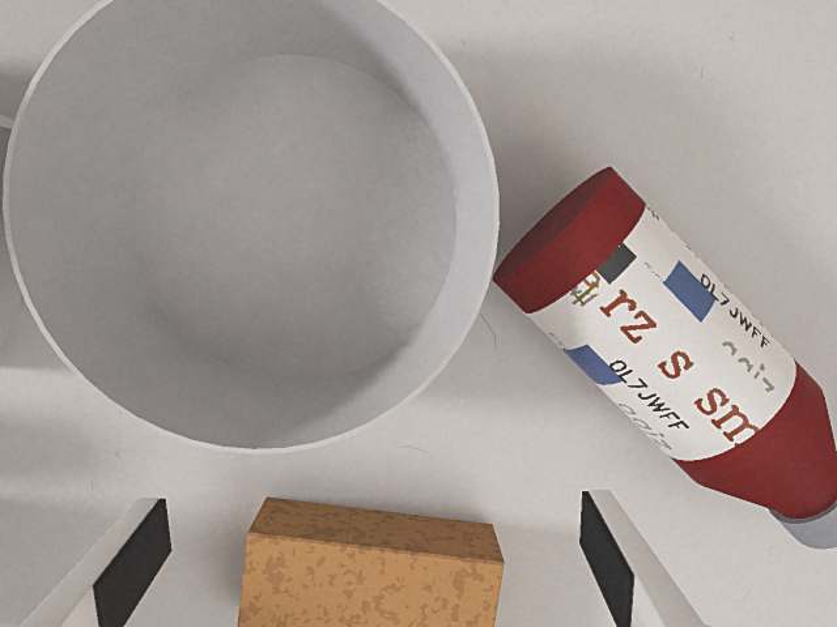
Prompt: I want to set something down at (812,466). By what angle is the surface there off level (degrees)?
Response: 25

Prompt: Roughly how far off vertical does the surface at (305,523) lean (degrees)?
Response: 0

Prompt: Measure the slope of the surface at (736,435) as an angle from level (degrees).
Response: 19

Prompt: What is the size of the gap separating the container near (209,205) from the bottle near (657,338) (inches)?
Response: 0.3

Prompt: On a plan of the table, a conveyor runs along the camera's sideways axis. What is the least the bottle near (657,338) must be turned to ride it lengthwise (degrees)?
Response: 44

